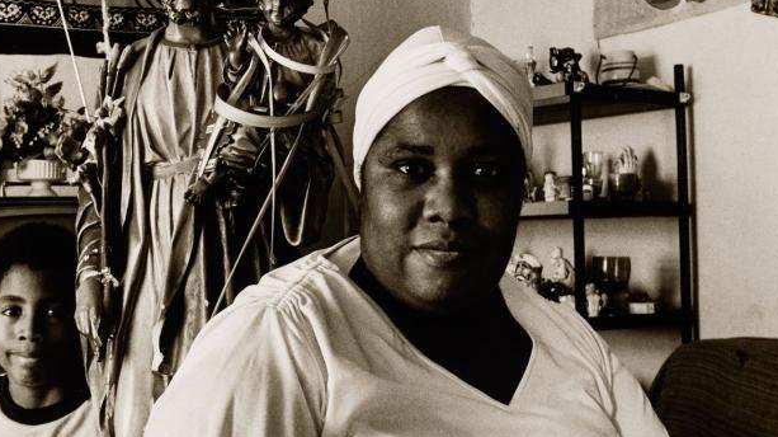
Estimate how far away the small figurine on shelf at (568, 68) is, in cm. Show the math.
Endpoints: (550, 73), (586, 73)
True size ~ 12.1 cm
Apparent size = 586 - 550 = 36 px
Focal length ~ 1050 px
Depth = focal length * true size / apparent size = 1050 * 12.1 / 36 = 352.9 cm
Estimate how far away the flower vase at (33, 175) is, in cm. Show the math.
Endpoints: (3, 175), (64, 178)
True size ~ 19.3 cm
Apparent size = sqrt((64 - 3)**2 + (178 - 175)**2) = 61 px
Depth = focal length * true size / apparent size = 1050 * 19.3 / 61 = 332.2 cm
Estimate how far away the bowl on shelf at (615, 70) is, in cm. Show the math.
Endpoints: (596, 68), (639, 68)
True size ~ 13.8 cm
Apparent size = 639 - 596 = 43 px
Depth = focal length * true size / apparent size = 1050 * 13.8 / 43 = 337.0 cm
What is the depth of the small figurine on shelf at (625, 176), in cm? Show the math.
Endpoints: (626, 146), (626, 199)
True size ~ 17.2 cm
Apparent size = 199 - 146 = 53 px
Depth = focal length * true size / apparent size = 1050 * 17.2 / 53 = 340.8 cm
